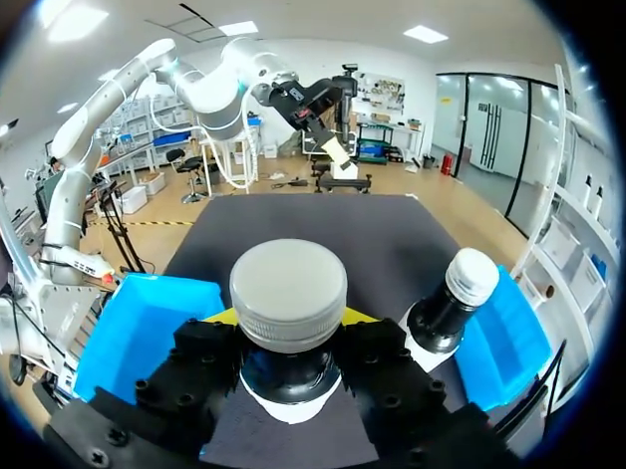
How far into the scene is the spot at pixel x=470, y=197, counting from the camera, in m? A rough figure will do. Tell me briefly.

The camera is 2.7m from the spot at pixel x=470, y=197.

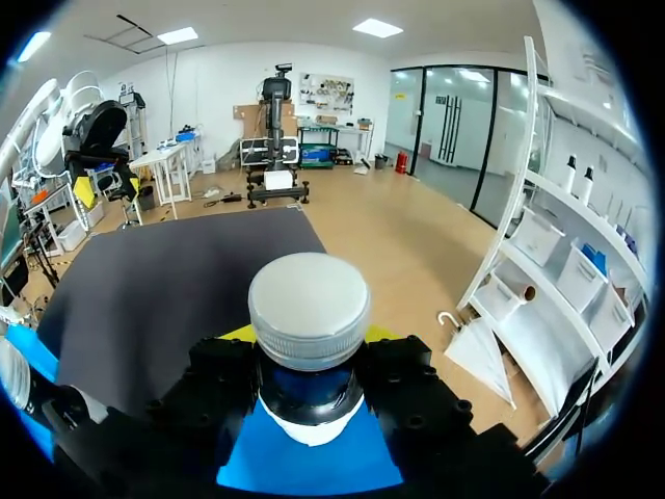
How far into the scene is the spot at pixel x=368, y=213, counting from the camera, in m? A rough figure will do. Tell me briefly.

The camera is 2.3m from the spot at pixel x=368, y=213.

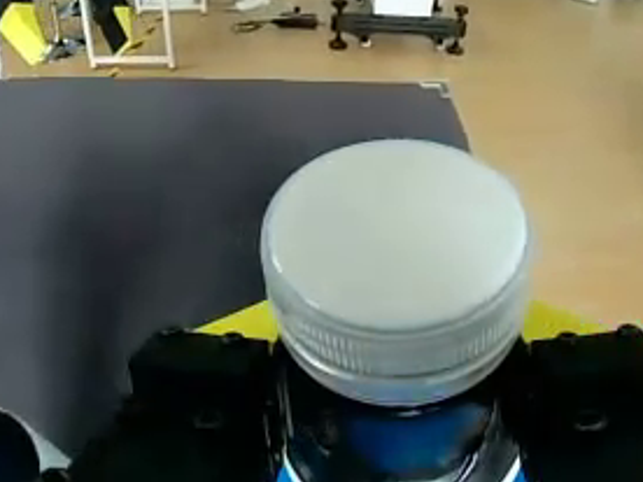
How far into the scene is the spot at pixel x=408, y=8, counting from the camera, in m? A rough figure will do. Tell me briefly.

The camera is 2.2m from the spot at pixel x=408, y=8.

